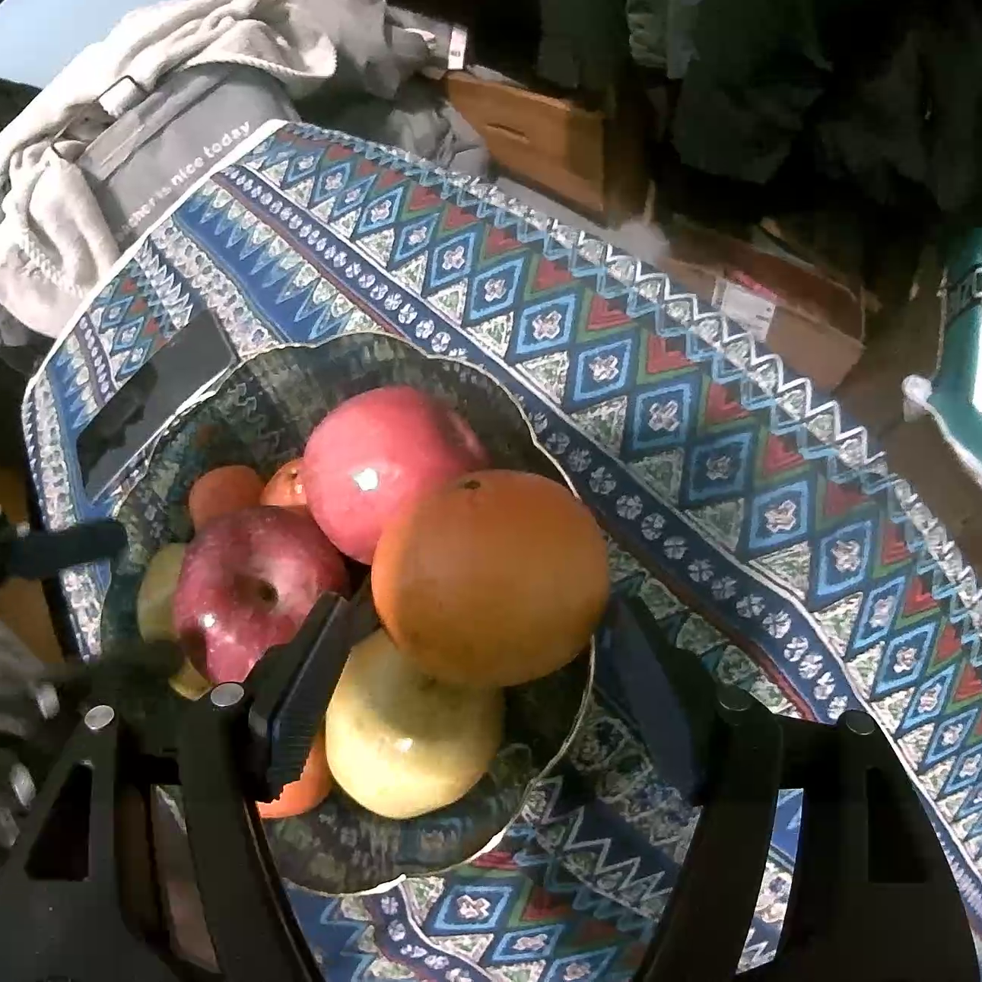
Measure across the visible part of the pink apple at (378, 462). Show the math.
Physical size ≈ 6.4 cm
Edge pixels: (315, 520), (443, 404)
Apparent size = sqrt((443 - 315)^2 + (520 - 404)^2) = 173 px
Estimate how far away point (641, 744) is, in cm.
15.0
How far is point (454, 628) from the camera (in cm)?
10.8
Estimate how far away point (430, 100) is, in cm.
59.2
